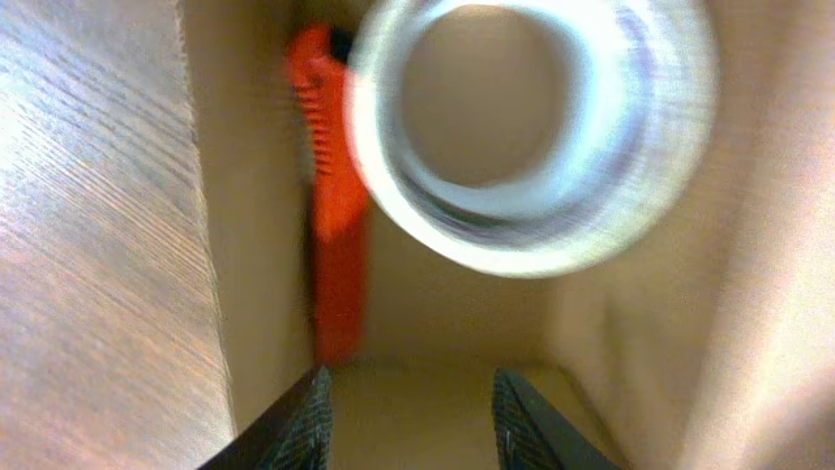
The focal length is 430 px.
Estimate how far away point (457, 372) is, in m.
0.225
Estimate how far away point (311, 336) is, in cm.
21.5
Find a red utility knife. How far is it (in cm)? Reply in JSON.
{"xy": [317, 54], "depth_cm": 16.8}
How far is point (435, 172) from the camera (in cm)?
19.4
